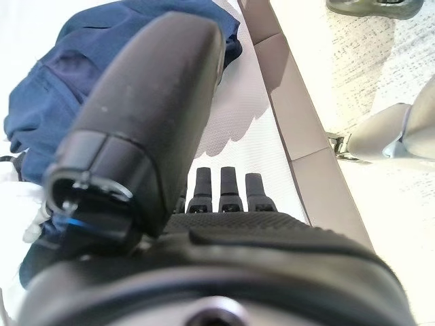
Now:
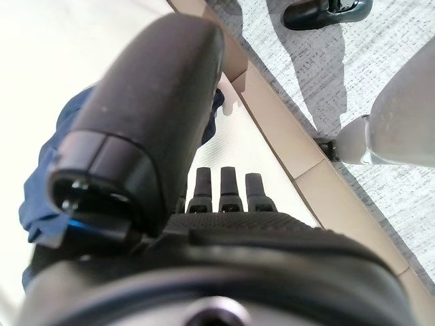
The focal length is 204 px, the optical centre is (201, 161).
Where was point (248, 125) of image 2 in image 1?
[259, 94]
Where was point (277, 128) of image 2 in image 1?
[289, 105]
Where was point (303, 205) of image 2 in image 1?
[293, 188]
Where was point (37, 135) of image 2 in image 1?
[41, 54]
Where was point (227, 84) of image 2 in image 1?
[248, 45]
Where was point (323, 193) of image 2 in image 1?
[317, 182]
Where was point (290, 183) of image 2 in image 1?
[286, 164]
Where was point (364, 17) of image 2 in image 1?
[411, 16]
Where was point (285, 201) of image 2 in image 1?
[276, 179]
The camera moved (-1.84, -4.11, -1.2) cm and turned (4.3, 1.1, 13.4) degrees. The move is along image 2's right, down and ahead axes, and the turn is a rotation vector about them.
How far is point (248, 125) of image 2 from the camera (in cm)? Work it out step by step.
In image 1: (259, 94)
Lens distortion: small
Without the rotation = (259, 94) rotated by (-4.3, -1.1, -13.4) degrees = (239, 100)
Parallax in y = 100 - 125 = -25 px
Pixels from centre = 100 - 161 = -61 px
Depth = (focal length * move down - pixels from centre * move ahead) / parallax = (204 * (-4.11) - (-61) * (-1.2)) / (-25) = (-838.44 - 73.2) / (-25) = -911.64 / (-25) = 36.5 cm
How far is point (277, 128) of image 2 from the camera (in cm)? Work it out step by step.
In image 1: (289, 105)
Lens distortion: small
Without the rotation = (289, 105) rotated by (-4.3, -1.1, -13.4) degrees = (270, 104)
Parallax in y = 104 - 128 = -24 px
Pixels from centre = 104 - 161 = -57 px
Depth = (focal length * move down - pixels from centre * move ahead) / parallax = (204 * (-4.11) - (-57) * (-1.2)) / (-24) = (-838.44 - 68.4) / (-24) = -906.84 / (-24) = 37.8 cm
